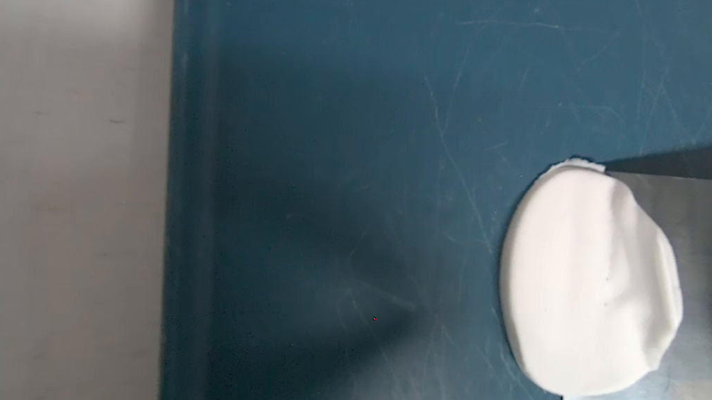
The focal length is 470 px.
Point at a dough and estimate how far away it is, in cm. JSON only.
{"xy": [589, 280], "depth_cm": 14.6}
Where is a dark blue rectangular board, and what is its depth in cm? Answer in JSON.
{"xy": [454, 14], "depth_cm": 12.8}
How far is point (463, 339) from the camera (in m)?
0.13
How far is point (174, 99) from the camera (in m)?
0.10
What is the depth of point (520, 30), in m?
0.14
